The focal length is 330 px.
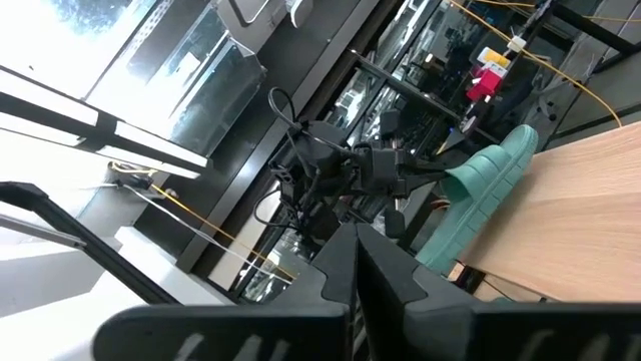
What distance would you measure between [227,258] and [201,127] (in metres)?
1.366

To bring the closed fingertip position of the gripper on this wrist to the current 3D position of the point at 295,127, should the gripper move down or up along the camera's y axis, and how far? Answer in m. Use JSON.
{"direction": "up", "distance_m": 0.096}

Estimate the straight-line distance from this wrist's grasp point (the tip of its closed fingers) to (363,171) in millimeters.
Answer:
374

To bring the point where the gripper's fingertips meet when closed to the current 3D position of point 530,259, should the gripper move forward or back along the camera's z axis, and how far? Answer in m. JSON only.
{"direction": "forward", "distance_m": 0.234}

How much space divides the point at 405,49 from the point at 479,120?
1683 mm

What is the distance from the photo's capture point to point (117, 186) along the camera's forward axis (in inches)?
112.08

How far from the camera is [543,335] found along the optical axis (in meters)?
0.036

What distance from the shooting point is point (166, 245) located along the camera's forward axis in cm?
338.3

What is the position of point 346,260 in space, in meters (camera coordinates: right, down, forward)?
(0.005, 0.019, 0.078)

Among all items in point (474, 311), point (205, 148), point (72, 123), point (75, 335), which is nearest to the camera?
point (474, 311)

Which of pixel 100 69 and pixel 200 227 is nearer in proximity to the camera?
pixel 100 69

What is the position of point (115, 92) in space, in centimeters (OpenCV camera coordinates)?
(-131.2, -55.0, 202.0)

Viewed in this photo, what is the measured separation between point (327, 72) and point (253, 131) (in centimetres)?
101.6

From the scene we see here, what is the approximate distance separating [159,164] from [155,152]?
19.6 cm

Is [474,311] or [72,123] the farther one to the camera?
[72,123]

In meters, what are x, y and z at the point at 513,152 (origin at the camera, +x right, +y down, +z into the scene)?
(0.263, -0.040, 0.456)

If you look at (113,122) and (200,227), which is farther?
(200,227)

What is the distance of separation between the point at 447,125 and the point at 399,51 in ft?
3.416

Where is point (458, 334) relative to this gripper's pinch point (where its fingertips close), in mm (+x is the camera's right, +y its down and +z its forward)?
(6, 1, -68)

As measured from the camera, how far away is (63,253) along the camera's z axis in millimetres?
2524

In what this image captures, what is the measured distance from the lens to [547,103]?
3.617 m

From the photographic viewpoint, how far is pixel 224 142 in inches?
136.82

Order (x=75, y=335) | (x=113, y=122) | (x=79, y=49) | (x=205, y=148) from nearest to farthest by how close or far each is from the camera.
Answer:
1. (x=113, y=122)
2. (x=79, y=49)
3. (x=75, y=335)
4. (x=205, y=148)

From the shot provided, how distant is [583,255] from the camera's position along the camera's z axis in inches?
10.91

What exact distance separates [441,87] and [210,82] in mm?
2519

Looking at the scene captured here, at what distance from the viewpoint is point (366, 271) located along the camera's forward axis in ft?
0.286

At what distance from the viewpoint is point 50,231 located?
0.699 metres
